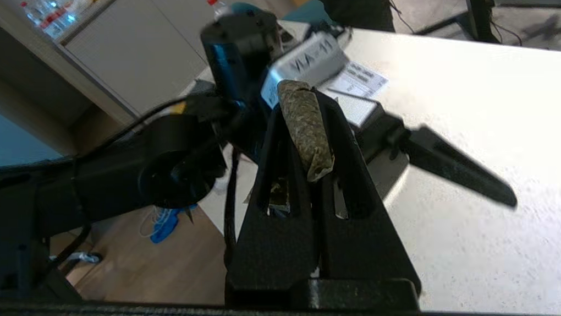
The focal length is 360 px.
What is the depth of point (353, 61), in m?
0.841
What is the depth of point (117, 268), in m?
2.374
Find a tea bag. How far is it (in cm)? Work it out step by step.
Location: (305, 129)
Edge pixels: (290, 133), (323, 123)
Size in pixels = sqrt((323 - 290)^2 + (133 - 123)^2) = 34 px
True size: about 1.0 cm
Distance from the camera = focal length * true size / size in pixels = 360 * 1.0 / 34 = 10.6 cm
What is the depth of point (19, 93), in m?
3.135
